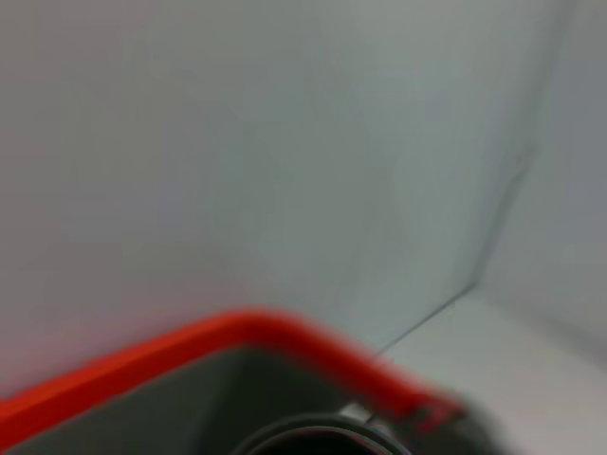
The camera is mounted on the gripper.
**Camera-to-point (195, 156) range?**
Around 280 millimetres

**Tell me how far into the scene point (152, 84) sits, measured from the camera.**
Around 242 millimetres

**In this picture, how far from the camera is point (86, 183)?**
Around 242 millimetres

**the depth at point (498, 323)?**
Around 699 millimetres

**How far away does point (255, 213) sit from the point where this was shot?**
Around 336 millimetres

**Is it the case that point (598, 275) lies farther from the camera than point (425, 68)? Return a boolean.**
True

